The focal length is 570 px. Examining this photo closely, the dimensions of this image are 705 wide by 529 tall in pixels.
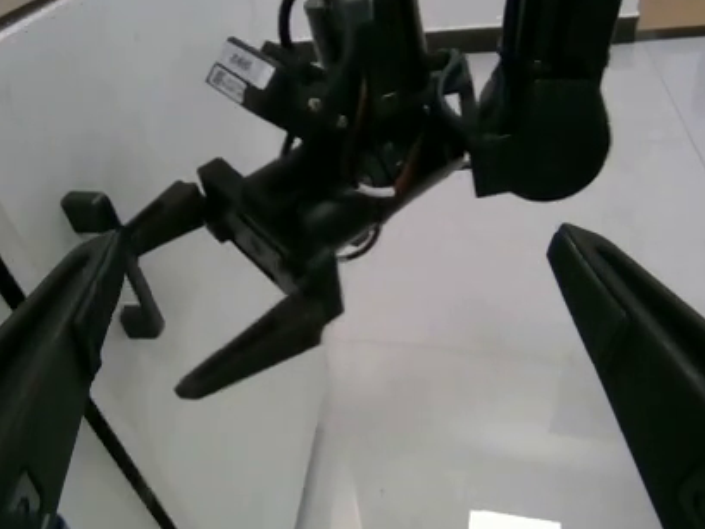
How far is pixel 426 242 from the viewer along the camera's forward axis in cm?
133.6

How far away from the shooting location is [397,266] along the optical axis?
1.277 meters

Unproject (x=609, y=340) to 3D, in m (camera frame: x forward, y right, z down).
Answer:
(0.109, 0.047, 0.014)

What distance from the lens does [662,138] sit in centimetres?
153.8

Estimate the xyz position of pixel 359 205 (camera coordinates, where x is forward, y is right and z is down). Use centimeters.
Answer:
(30.0, 0.3, -3.1)

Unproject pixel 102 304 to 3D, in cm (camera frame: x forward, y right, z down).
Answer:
(11.2, -5.1, 0.8)

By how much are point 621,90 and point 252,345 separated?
1.797 metres

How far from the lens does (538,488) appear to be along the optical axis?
2.843ft

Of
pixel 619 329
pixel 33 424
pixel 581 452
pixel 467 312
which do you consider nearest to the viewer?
pixel 33 424

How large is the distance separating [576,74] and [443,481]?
0.726m

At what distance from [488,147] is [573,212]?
1.097 m

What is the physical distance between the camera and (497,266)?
1264 mm

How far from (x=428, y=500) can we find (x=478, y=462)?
10.5cm

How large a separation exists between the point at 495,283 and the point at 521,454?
0.403m

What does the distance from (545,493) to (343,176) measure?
0.742 meters

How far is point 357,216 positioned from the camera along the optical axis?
11.73 inches

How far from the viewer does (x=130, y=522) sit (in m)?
0.413

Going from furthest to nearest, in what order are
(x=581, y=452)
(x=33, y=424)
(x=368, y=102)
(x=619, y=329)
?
(x=581, y=452) → (x=368, y=102) → (x=619, y=329) → (x=33, y=424)

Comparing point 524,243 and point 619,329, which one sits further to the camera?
point 524,243

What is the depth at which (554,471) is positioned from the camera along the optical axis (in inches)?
35.00

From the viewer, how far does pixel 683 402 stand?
91mm

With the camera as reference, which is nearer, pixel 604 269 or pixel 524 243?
pixel 604 269
